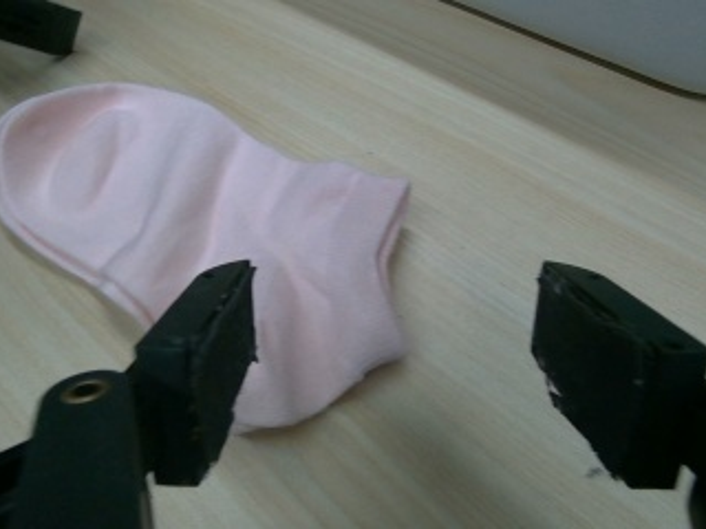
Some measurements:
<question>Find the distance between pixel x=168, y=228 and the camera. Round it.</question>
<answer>It's about 7 inches away.</answer>
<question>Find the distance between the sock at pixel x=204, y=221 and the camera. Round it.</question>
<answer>It's about 7 inches away.</answer>
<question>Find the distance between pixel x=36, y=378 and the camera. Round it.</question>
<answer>It's about 7 inches away.</answer>
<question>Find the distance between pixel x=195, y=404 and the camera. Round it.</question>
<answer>It's about 3 inches away.</answer>
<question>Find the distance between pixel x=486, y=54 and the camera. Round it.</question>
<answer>It's about 8 inches away.</answer>
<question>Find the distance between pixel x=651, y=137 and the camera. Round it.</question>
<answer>It's about 7 inches away.</answer>
